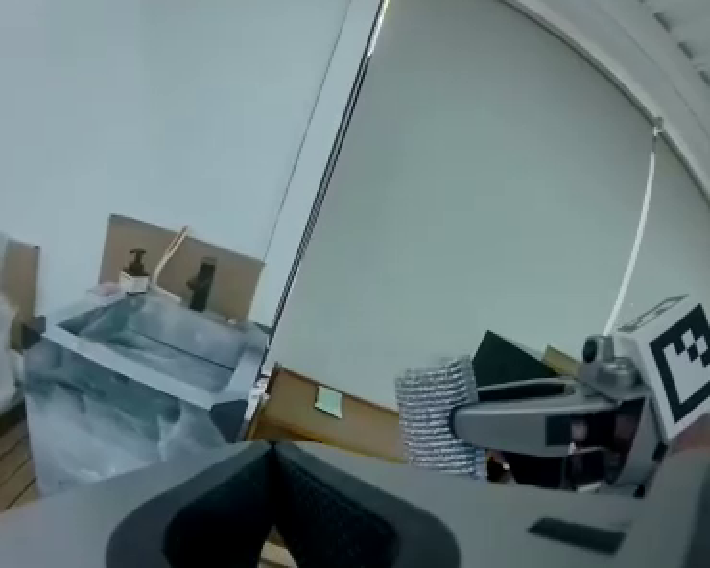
Input: Pixel (340, 520) is how far from the camera?
Output: about 64 millimetres
Input: The scrubber near (434, 413) — depth?
Output: about 213 millimetres
Input: How far into the scene is pixel (405, 260), counting from the camera?
Output: about 1285 millimetres
